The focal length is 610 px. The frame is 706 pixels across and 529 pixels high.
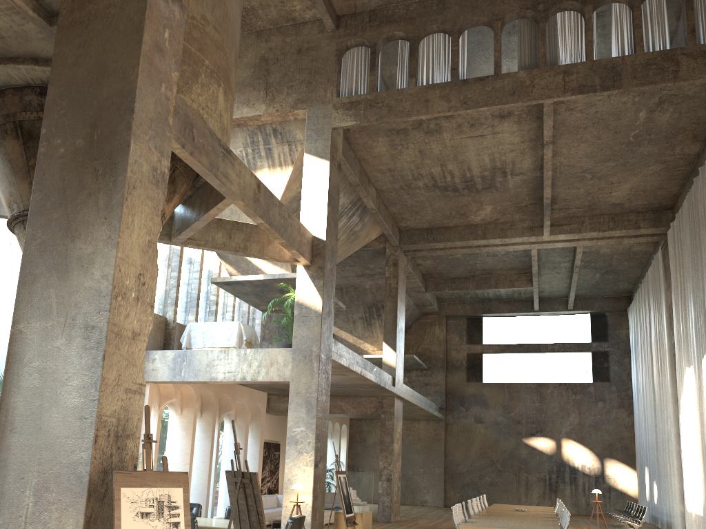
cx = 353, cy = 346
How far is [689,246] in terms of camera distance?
49.0 feet

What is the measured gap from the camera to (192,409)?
15.5 meters

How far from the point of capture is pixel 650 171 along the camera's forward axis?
15.5 meters

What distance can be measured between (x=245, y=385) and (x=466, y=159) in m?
8.83

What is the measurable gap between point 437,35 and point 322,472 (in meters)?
9.61

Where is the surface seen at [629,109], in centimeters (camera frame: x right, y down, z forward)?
(591, -506, 1293)

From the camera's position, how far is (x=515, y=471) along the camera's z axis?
26.5 meters

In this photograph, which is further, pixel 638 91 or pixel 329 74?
pixel 329 74

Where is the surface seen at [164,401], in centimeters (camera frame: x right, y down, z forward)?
(-457, 133, 1469)

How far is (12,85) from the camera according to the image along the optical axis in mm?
7911

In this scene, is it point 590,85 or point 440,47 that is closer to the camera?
point 590,85

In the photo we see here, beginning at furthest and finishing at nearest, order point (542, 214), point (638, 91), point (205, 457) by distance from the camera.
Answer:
point (542, 214) → point (205, 457) → point (638, 91)

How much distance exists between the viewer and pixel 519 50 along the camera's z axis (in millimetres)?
12532

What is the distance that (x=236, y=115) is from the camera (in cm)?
1388

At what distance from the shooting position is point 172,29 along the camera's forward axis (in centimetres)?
633

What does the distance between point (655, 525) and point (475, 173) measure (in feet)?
46.9

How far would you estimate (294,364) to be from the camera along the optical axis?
1223 centimetres

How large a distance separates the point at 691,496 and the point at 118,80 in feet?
51.2

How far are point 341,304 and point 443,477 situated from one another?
495 inches

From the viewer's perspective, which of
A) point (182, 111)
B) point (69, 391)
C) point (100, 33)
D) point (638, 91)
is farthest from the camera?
point (638, 91)

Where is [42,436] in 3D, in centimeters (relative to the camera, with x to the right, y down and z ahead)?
(-271, 79, 529)

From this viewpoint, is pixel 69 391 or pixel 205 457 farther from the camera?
pixel 205 457

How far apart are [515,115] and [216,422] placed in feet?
36.8
